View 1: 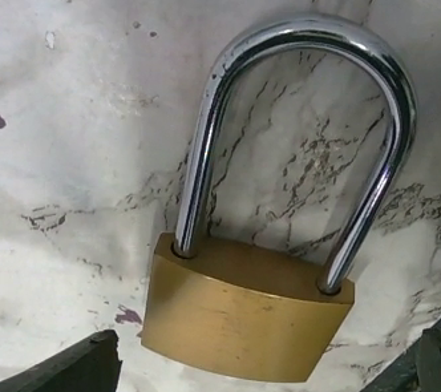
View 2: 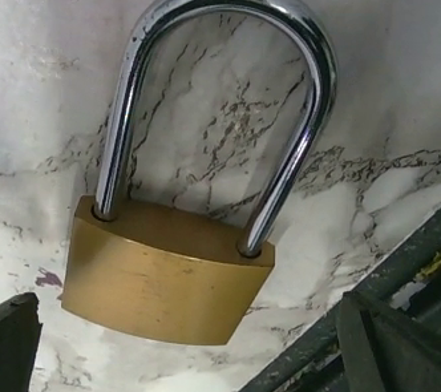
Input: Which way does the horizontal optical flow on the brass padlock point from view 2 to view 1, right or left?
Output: Right.
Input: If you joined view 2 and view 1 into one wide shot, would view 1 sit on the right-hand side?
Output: No.
